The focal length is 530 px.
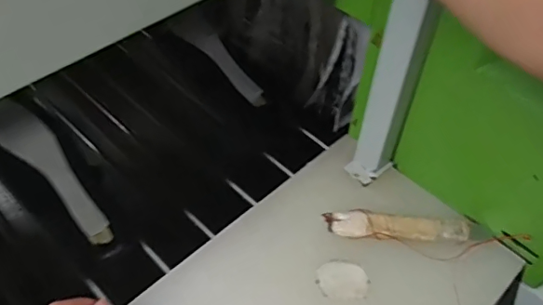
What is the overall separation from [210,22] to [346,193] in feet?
1.031

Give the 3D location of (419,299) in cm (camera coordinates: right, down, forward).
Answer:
(14.0, 13.9, 49.1)

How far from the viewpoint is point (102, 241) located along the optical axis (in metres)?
0.552

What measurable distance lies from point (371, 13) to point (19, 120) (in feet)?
1.280

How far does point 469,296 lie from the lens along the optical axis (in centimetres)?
49.0

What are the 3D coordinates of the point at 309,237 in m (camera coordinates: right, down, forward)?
(0.038, 0.085, 0.522)

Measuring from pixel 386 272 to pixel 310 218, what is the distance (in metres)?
0.093

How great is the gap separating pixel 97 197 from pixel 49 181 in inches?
2.02

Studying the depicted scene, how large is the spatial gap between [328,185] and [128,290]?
23.7 centimetres

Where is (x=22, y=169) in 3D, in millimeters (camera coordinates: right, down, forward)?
(-267, 19, 575)

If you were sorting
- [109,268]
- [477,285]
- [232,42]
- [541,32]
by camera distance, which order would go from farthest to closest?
[232,42] > [109,268] > [477,285] > [541,32]

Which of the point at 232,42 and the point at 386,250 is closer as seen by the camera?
the point at 386,250

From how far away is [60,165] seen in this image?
57.7 centimetres

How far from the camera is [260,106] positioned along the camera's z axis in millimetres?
686

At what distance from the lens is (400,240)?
0.524 m

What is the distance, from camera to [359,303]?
19.01 inches

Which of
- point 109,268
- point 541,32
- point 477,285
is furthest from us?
point 109,268

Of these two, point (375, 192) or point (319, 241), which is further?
point (375, 192)

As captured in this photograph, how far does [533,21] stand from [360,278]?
0.297 metres

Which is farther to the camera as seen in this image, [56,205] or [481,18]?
[56,205]

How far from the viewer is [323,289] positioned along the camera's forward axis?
492mm

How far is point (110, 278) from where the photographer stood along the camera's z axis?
0.546 meters

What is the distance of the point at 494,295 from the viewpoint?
1.614ft
